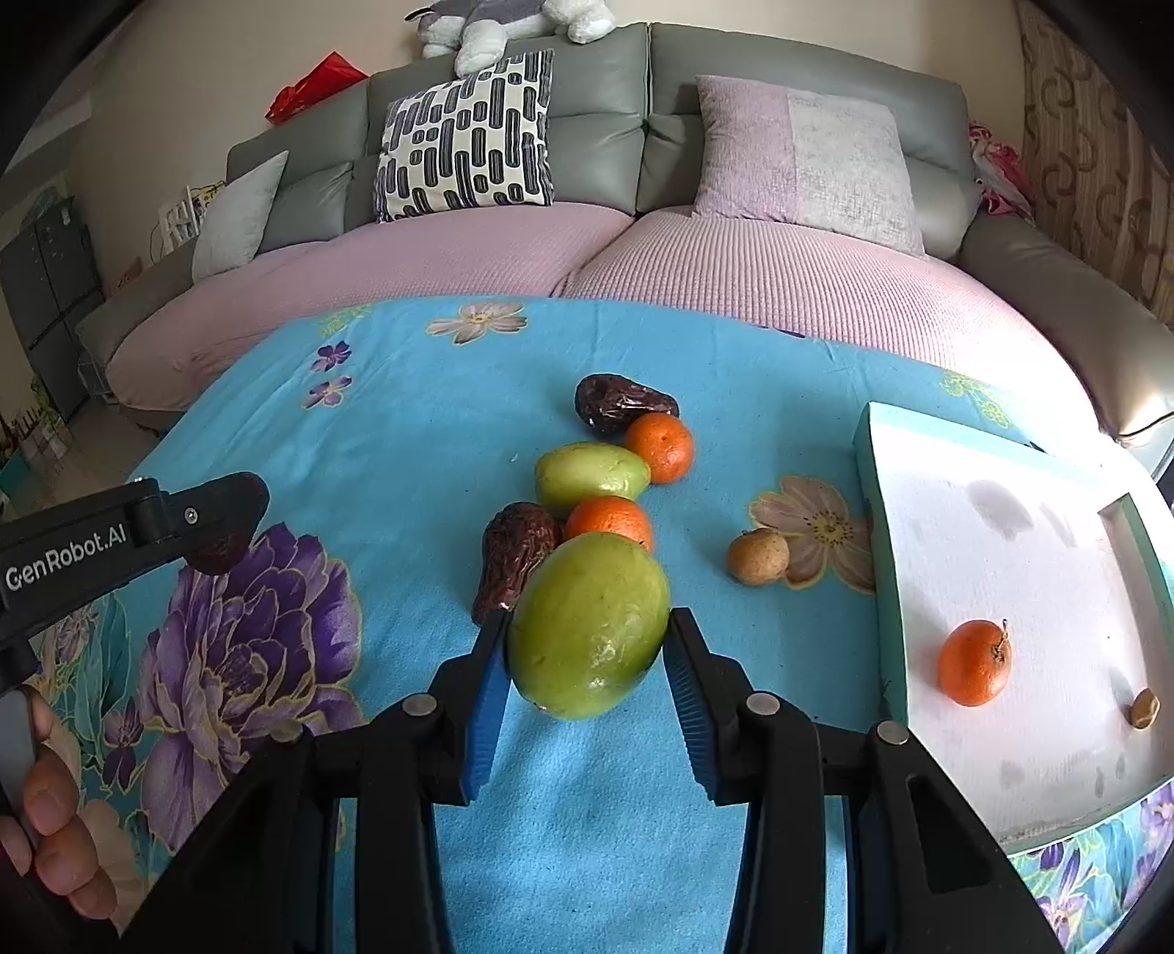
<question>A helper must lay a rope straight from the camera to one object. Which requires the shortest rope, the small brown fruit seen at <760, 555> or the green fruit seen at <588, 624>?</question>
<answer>The green fruit.</answer>
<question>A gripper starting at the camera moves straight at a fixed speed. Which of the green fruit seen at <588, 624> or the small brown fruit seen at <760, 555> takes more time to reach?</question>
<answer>The small brown fruit.</answer>
